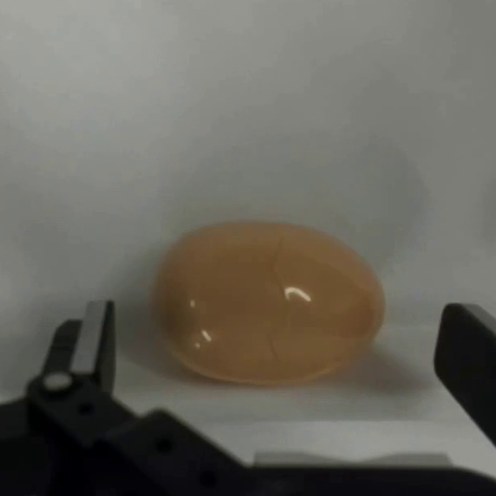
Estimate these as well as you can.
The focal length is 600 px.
[request] To grasp the shiny brown egg, what opening width is needed? (Unit: meters) No need to be exact.
[reply] ~0.04 m
[request] i need the depth for the white tray
(Unit: meters) No need to be exact.
[reply] ~0.17 m
[request] From end to end, how long is the shiny brown egg? (Unit: meters) No need to be exact.
[reply] ~0.06 m
[request] Camera-to-shiny brown egg range? (Unit: meters) No need to be exact.
[reply] ~0.15 m
